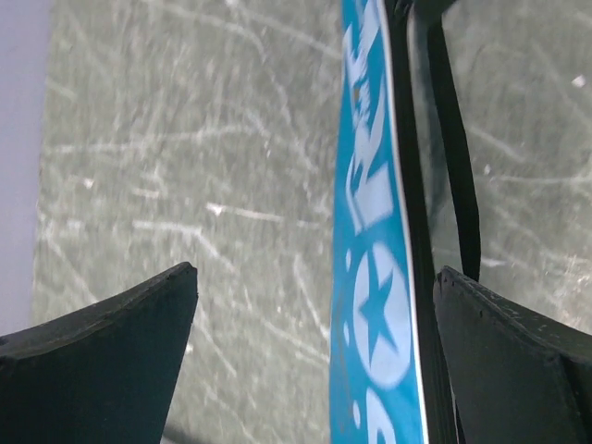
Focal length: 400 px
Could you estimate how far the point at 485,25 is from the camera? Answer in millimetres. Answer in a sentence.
The point at 485,25 has a depth from the camera of 354 mm.
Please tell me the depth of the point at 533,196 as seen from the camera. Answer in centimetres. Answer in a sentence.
The z-distance from the camera to the point at 533,196 is 34.8 cm.
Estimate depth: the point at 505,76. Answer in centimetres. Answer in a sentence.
The estimated depth of the point at 505,76 from the camera is 35.0 cm.
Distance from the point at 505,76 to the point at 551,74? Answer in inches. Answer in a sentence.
From the point at 551,74 to the point at 505,76 it is 1.5 in.
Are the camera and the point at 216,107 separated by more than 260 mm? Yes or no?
yes
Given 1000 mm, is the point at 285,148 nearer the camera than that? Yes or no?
yes
